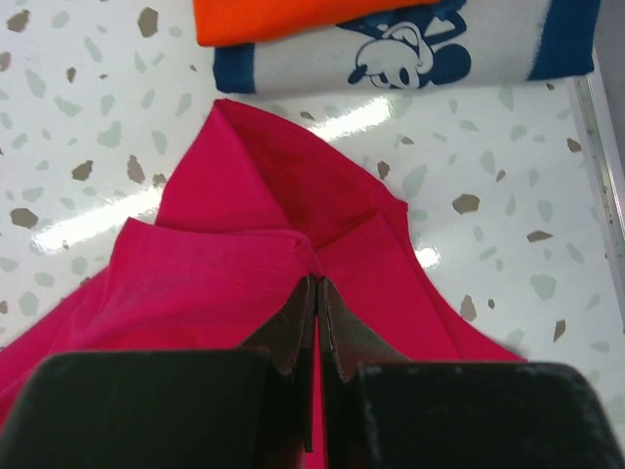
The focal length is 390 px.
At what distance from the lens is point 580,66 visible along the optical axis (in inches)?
9.13

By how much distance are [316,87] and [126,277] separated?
0.620ft

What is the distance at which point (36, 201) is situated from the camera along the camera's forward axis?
0.287 meters

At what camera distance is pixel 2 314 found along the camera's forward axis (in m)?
0.306

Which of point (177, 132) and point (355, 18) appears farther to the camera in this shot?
point (177, 132)

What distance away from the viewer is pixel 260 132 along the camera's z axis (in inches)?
10.36

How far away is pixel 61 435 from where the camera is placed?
30mm

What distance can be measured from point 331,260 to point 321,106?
0.354 ft

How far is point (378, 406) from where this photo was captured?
0.031m

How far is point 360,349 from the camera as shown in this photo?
0.080m

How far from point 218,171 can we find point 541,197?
22.9cm

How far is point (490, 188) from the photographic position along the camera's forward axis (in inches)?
10.75

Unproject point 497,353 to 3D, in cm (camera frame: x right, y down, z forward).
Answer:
(13.5, 8.6, 29.1)

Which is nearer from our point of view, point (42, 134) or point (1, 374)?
point (42, 134)

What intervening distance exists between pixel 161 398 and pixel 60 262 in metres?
0.325

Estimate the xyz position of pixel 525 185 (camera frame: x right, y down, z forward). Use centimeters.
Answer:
(14.6, -3.9, 27.2)
